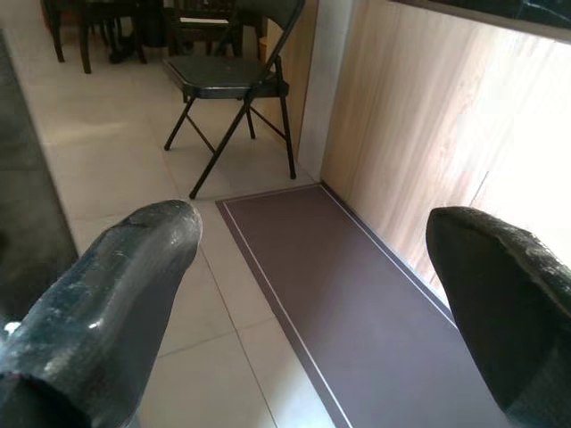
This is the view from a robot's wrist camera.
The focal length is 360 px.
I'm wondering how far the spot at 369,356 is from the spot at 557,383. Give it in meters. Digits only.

0.977

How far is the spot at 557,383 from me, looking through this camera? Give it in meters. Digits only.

0.062

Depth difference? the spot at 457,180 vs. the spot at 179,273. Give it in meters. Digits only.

0.917

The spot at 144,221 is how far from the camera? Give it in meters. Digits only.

0.078

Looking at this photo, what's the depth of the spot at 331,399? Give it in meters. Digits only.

0.854

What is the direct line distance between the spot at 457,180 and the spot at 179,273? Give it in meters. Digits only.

1.049

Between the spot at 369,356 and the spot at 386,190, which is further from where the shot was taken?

spot at 386,190

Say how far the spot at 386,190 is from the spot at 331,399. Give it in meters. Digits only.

0.698

